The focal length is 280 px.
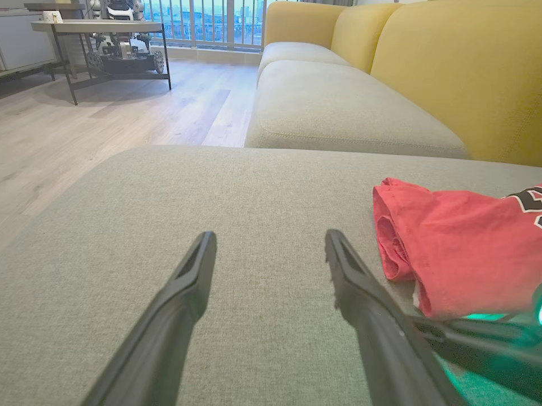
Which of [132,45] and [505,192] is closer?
[505,192]

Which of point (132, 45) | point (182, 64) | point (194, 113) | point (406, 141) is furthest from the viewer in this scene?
point (182, 64)

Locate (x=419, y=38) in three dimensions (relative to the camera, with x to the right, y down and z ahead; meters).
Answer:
(0.577, -0.639, 1.074)

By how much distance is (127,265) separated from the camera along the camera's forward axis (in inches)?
9.43

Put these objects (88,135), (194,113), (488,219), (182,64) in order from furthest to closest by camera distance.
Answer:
(182,64), (194,113), (88,135), (488,219)

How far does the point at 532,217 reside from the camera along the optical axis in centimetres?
25.7

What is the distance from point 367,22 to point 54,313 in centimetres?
199.4

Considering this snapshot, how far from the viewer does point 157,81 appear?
2.427m

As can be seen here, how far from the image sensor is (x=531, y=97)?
59.8 centimetres

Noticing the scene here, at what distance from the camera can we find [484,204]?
0.283 metres

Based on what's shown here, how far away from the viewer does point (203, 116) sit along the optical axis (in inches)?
69.25

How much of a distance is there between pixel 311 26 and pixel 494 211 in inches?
108.40

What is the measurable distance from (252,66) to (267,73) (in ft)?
7.780

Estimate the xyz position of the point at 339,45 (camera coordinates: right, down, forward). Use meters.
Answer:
(0.546, -1.250, 2.223)

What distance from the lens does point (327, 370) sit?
0.181m

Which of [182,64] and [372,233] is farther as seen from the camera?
[182,64]

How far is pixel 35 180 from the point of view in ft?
3.357

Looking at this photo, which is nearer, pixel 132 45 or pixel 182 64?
pixel 132 45

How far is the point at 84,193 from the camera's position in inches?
13.59

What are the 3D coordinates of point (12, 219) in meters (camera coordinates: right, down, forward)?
(-0.817, 0.050, 0.833)

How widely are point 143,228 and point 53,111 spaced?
1.895 metres

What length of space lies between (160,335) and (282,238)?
0.217 meters

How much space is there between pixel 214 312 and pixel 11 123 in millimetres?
1931
